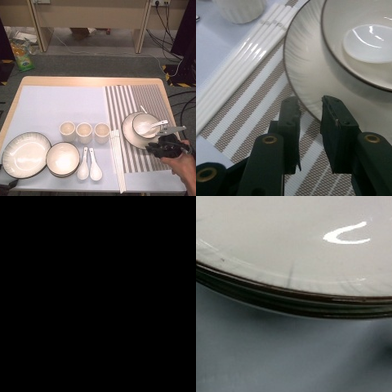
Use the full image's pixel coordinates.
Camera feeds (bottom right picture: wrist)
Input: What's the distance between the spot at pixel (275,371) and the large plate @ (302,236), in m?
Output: 0.057
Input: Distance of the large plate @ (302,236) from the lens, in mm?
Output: 106
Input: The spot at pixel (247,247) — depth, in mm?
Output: 98
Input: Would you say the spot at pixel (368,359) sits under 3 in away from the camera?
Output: No
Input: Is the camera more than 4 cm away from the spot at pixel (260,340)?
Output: Yes
